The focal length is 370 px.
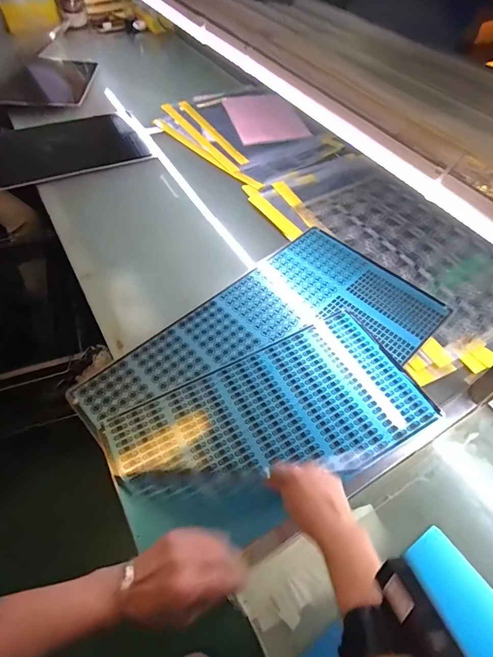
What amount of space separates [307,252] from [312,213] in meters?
0.146

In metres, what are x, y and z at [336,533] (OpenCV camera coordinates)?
(0.091, 0.208, 0.379)

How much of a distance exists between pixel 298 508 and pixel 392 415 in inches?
10.47

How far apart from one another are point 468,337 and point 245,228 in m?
0.610

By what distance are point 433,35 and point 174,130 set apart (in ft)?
3.417

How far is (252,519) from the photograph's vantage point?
20.00 inches

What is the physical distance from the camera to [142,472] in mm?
544

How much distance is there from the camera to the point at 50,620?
33.0 cm

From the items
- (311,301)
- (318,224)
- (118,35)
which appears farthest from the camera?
(118,35)

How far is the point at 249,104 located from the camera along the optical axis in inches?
50.98

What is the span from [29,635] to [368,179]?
1.120 meters

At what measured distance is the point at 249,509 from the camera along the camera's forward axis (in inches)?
20.28

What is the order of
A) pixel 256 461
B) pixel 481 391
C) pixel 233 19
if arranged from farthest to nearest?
pixel 233 19 > pixel 481 391 > pixel 256 461

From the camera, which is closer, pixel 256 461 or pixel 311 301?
pixel 256 461

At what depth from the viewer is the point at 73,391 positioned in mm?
630

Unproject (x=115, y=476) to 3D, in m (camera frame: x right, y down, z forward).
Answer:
(-0.191, 0.216, 0.544)

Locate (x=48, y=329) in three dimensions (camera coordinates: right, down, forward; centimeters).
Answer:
(-69.0, 0.3, 130.3)

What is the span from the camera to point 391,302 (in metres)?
0.743

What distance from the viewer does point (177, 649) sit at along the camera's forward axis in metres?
1.026

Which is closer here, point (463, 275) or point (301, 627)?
point (301, 627)

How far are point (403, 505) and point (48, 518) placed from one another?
3.454 ft

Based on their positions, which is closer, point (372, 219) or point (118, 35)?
point (372, 219)

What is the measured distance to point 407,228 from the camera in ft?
2.961
